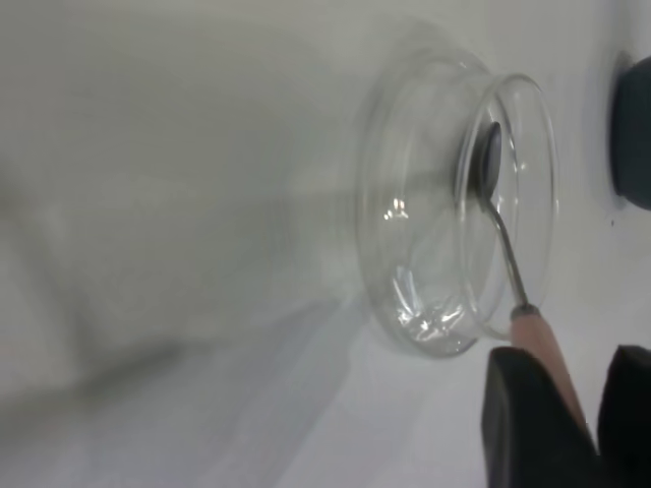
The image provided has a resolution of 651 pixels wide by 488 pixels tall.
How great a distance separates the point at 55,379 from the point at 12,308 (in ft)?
0.05

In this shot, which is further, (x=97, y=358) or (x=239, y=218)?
(x=239, y=218)

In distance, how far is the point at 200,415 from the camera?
12.7 cm

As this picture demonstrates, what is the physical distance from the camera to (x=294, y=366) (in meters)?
0.15

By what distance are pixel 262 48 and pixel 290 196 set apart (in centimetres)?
3.3

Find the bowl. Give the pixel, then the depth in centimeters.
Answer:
(427, 224), 19.7 centimeters

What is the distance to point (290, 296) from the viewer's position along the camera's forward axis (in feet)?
0.48

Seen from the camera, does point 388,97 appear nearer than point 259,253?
No

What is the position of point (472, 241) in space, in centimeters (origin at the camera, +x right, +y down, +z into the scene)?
(5.0, -0.4, 22.4)

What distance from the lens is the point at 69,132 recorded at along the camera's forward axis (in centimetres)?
10.0

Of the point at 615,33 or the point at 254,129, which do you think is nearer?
the point at 254,129

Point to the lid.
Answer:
(407,295)

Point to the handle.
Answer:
(537, 341)

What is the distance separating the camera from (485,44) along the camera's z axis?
222 millimetres

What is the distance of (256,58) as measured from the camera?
0.434 ft

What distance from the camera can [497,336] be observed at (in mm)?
230

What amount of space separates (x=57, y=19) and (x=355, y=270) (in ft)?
0.31

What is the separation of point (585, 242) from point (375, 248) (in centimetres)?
20.1

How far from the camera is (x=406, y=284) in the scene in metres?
0.19

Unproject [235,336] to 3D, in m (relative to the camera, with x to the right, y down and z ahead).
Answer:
(-0.021, 0.018, 0.133)
